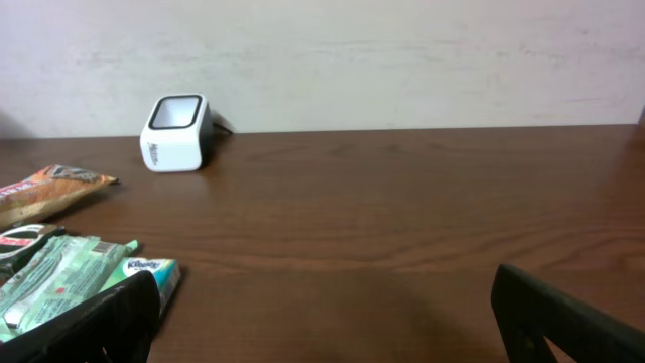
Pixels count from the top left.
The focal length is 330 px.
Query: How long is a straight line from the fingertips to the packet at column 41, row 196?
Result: 42.8 centimetres
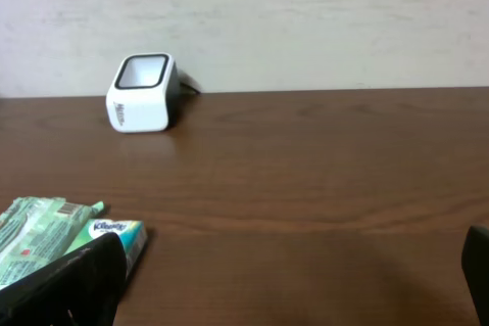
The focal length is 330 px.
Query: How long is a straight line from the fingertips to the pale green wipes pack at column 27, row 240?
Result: 29.2 centimetres
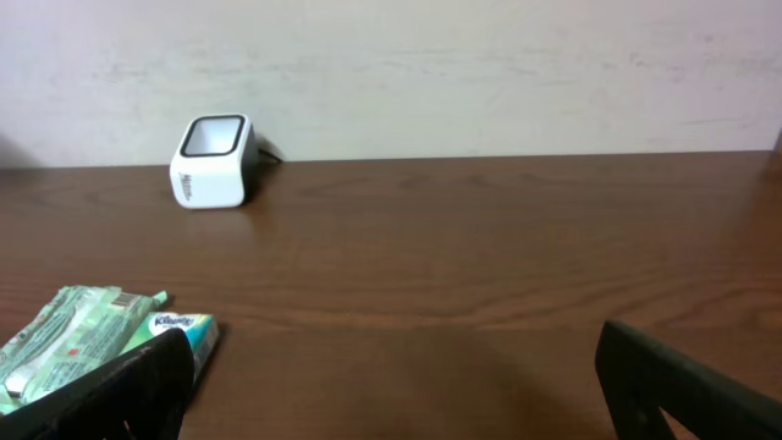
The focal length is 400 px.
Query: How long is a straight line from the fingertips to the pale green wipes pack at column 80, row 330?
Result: 29.7 centimetres
